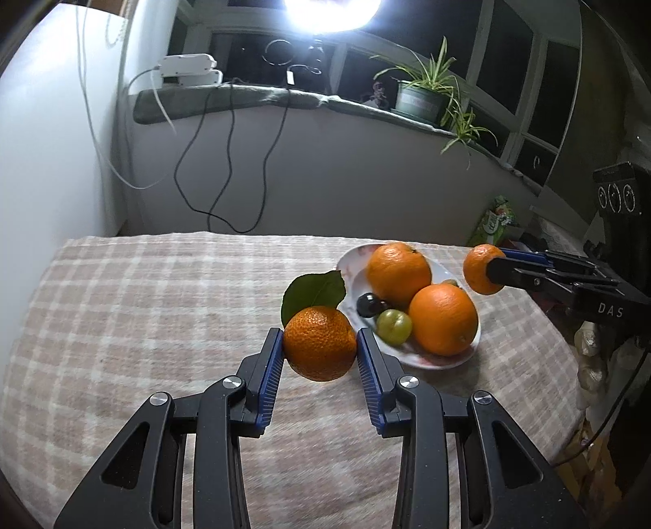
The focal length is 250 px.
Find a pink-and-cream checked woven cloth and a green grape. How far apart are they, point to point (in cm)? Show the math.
Pink-and-cream checked woven cloth: at (162, 309), depth: about 20.8 cm
Green grape: at (393, 327), depth: about 20.9 cm
Difference across the image: about 22.0 cm
Depth difference = 20.9 - 20.8 = 0.1 cm
Distance = sqrt(difference across the image^2 + depth difference^2) = sqrt(22.0^2 + 0.1^2) = 22.0 cm
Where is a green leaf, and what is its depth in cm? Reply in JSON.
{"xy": [313, 295], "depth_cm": 11.9}
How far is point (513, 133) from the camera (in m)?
1.369
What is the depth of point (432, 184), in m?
0.677
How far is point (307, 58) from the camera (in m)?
0.478
